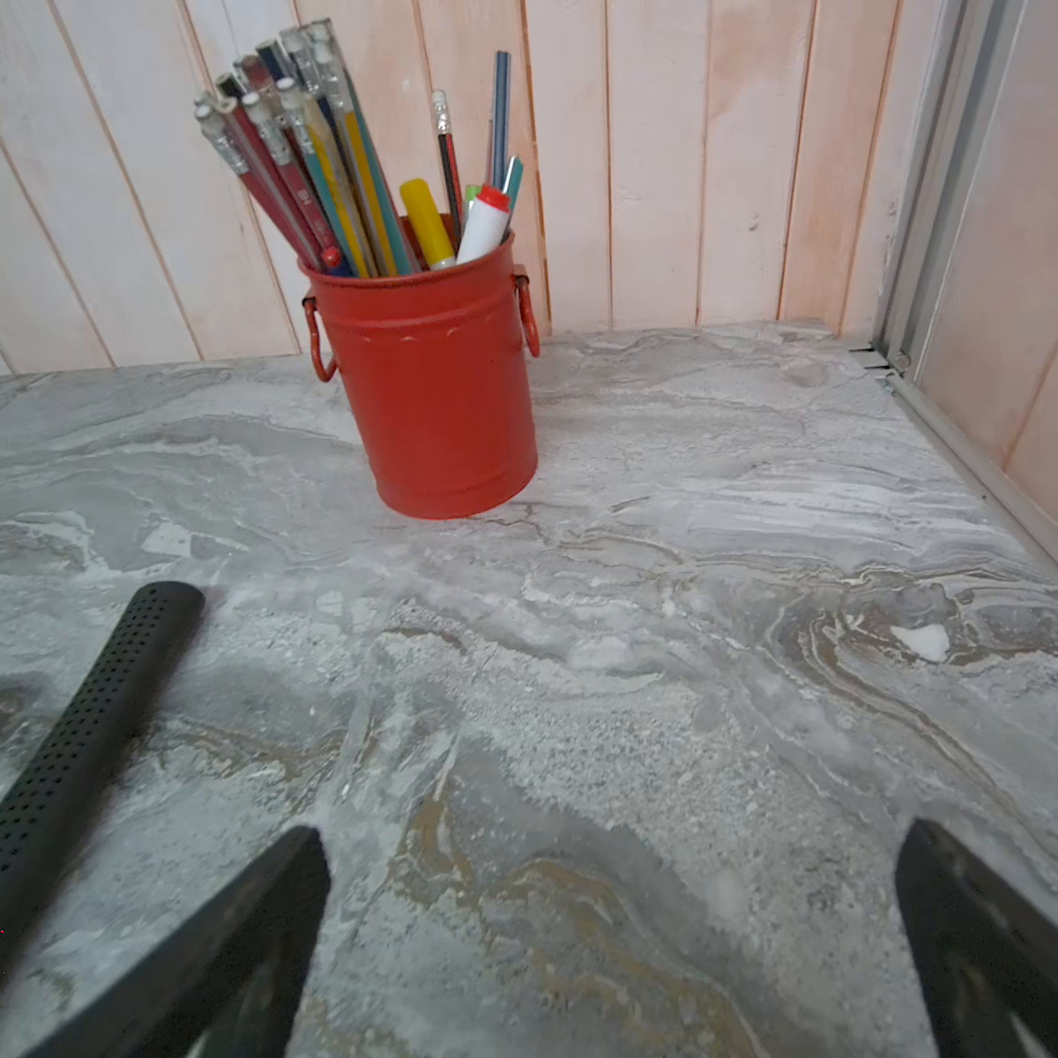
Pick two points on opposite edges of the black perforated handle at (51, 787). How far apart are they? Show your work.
True span ≈ 2.5 cm
Edges: (23, 771), (89, 811)
Span in the image = √((89 - 23)² + (811 - 771)²) = 77 px
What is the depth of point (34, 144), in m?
0.395
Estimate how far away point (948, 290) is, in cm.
43.7
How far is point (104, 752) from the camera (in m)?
0.204
